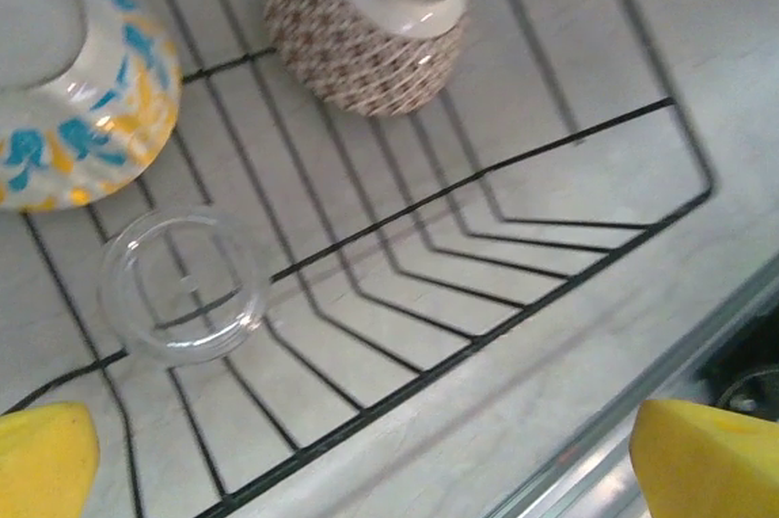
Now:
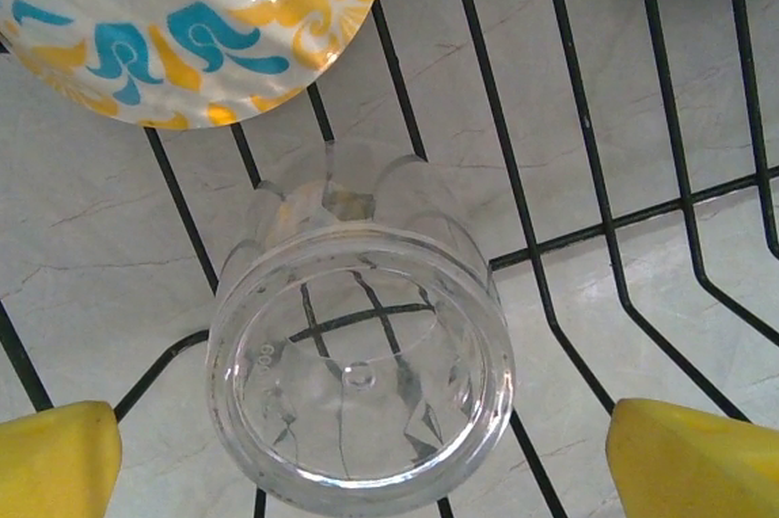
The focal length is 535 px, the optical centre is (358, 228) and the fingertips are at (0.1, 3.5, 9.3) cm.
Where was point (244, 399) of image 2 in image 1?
[128, 310]
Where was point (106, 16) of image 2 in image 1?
[20, 126]
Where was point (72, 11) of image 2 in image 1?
out of view
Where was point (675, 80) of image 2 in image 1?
[358, 168]
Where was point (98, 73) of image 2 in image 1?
[5, 164]
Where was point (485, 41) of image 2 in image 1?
[245, 153]
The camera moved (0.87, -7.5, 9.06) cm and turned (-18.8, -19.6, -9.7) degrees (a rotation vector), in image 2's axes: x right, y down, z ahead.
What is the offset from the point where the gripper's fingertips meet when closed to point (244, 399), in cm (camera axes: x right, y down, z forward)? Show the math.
Same point in image 1: (128, 310)
Lens distortion: small
With the camera's turn undone = (128, 310) rotated by (18.8, 19.6, 9.7) degrees = (328, 110)
Disparity in y = 110 - 399 = -289 px
Pixels from centre = 110 - 228 = -118 px
Depth = (focal length · move down - pixels from centre · move ahead) / disparity = (535 · (-7.5) - (-118) · 9.06) / (-289) = (-4012.5 - (-1069.08)) / (-289) = -2943.42 / (-289) = 10.2 cm
Right of the camera = (x - centre x) · depth / focal length = (244 - 358) · 10.2 / 535 = -2.2 cm
Down from the camera = (y - centre y) · depth / focal length = (399 - 228) · 10.2 / 535 = 3.3 cm
Offset = (right, down, depth) - fingertips = (-2.2, 3.3, 10.2) - (0.1, 3.5, 9.3) = (-2.3, -0.2, 0.9) cm
Between the fingers? maybe
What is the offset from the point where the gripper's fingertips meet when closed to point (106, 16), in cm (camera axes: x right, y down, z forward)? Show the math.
Same point in image 1: (20, 126)
Lens distortion: small
With the camera's turn undone = (20, 126) rotated by (18.8, 19.6, 9.7) degrees = (247, -89)
Disparity in x = 247 - 106 = 141 px
Pixels from centre = 247 - 358 = -111 px
Depth = (focal length · move right - pixels from centre · move ahead) / disparity = (535 · 0.87 - (-111) · 9.06) / 141 = (465.45 - (-1005.66)) / 141 = 1471.11 / 141 = 10.4 cm
Right of the camera = (x - centre x) · depth / focal length = (106 - 358) · 10.4 / 535 = -4.9 cm
Down from the camera = (y - centre y) · depth / focal length = (16 - 228) · 10.4 / 535 = -4.1 cm
Offset = (right, down, depth) - fingertips = (-4.9, -4.1, 10.4) - (0.1, 3.5, 9.3) = (-5.0, -7.6, 1.1) cm
Between the fingers? no
